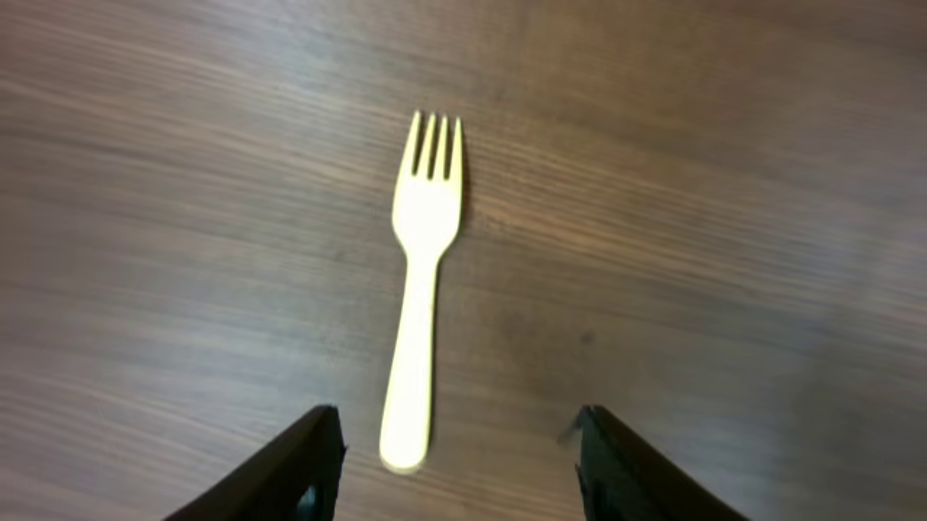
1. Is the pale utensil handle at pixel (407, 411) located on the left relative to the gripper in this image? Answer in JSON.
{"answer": true}
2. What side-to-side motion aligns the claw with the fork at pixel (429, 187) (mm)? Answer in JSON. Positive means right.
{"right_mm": -13}
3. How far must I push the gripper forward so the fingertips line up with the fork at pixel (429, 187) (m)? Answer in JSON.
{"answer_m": 0.105}
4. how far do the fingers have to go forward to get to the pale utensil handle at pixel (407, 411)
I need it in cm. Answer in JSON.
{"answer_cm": 9.3}
